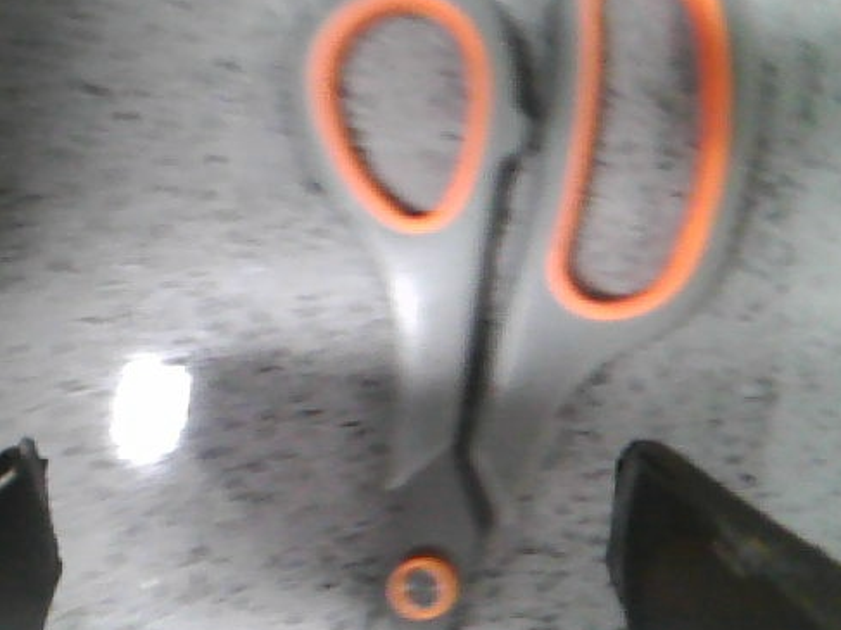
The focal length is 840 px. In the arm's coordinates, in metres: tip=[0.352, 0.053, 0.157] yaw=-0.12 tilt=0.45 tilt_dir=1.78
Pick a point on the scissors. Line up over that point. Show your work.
Scissors: pixel (480, 396)
Where the gripper would land: (377, 455)
Error right in the image ≈ 0.020 m
Error up in the image ≈ 0.011 m
Image right, in the arm's axes = (cos(yaw), sin(yaw)) = (cos(-0.12), sin(-0.12)) = (0.993, -0.120)
Image up, in the arm's axes = (-sin(yaw), cos(yaw)) = (0.120, 0.993)
Move = error right × image right + error up × image up = 0.020 × (0.993, -0.120) + 0.011 × (0.120, 0.993) = (0.021, 0.009) m
New position = tip + move = (0.352, 0.053) + (0.021, 0.009) = (0.373, 0.062) m
Length of the move = √(0.021² + 0.009²) = 0.023 m
Lined up before the move (within 0.02 m)? 0.023 ≥ 0.02, so no
